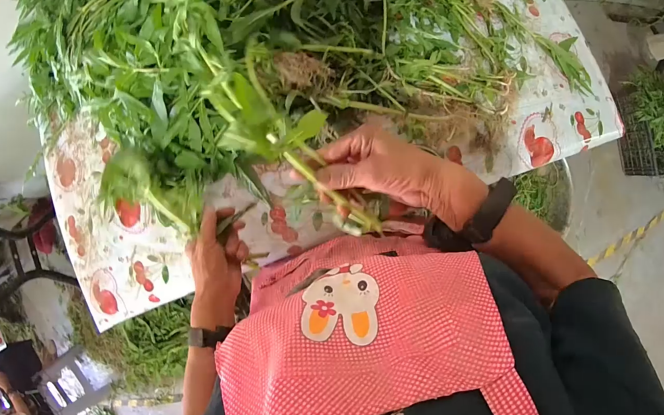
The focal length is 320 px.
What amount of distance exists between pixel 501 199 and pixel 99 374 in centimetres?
216.5

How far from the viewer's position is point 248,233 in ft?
1.666

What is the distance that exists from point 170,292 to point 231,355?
372mm

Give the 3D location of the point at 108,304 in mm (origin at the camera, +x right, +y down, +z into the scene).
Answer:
(-468, 190, 529)

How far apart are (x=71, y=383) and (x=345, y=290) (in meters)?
2.474

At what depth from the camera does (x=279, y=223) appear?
0.502 metres

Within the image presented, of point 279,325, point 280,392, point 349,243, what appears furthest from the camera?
point 349,243

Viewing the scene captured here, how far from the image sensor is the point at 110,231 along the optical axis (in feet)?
1.714

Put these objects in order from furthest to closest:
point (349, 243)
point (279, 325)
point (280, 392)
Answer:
point (349, 243) > point (279, 325) > point (280, 392)

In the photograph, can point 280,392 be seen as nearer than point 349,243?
Yes

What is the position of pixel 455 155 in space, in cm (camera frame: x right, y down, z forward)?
(19.9, -8.7, 49.0)

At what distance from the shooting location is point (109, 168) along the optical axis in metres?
0.369

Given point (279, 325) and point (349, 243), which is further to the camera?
point (349, 243)

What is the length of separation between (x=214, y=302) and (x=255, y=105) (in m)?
0.231

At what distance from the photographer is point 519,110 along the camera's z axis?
47.9 centimetres

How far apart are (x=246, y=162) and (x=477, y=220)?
14.07 inches

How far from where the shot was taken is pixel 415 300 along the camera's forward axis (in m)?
0.231

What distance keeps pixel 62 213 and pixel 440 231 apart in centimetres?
73.9

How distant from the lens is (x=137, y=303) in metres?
0.534

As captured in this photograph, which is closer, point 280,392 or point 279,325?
point 280,392

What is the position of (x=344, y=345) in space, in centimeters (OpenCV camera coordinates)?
(0.9, 9.5, 20.9)

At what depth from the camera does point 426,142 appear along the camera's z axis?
1.596 ft

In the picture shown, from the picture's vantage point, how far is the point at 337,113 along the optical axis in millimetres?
484
